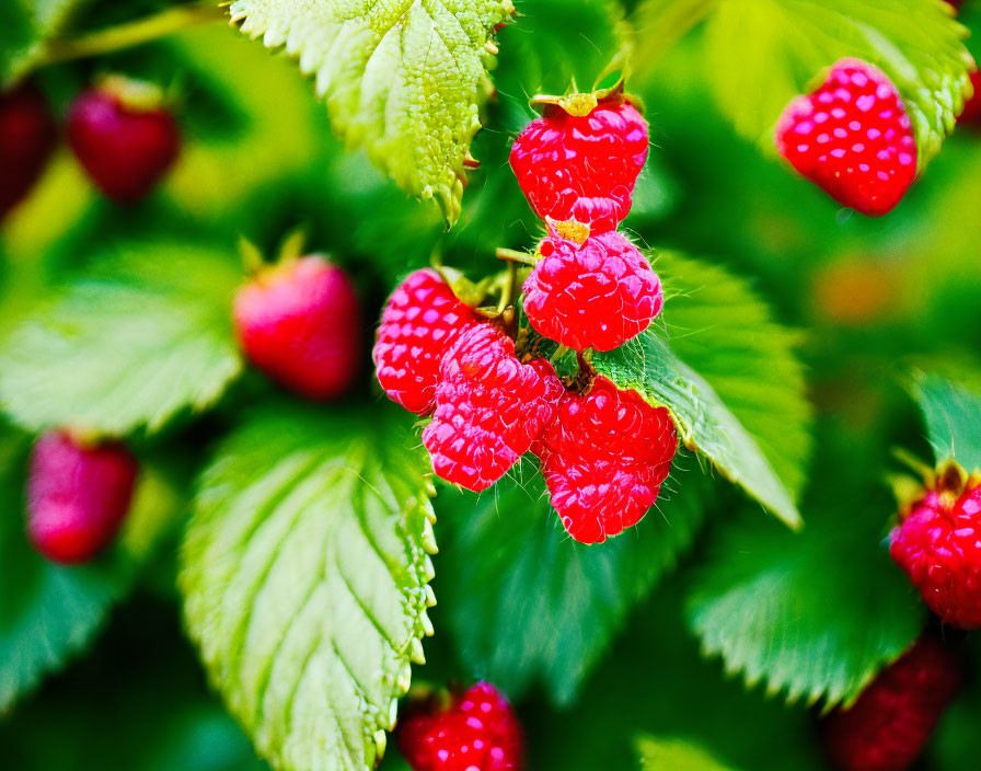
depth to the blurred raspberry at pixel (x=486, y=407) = 157 mm
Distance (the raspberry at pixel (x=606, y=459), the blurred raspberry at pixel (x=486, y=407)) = 17 mm
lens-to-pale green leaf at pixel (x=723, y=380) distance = 190 mm
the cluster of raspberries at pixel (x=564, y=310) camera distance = 153 mm
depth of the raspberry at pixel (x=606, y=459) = 160 mm
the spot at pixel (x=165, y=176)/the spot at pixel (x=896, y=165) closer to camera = the spot at pixel (x=896, y=165)
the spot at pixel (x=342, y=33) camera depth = 159 mm
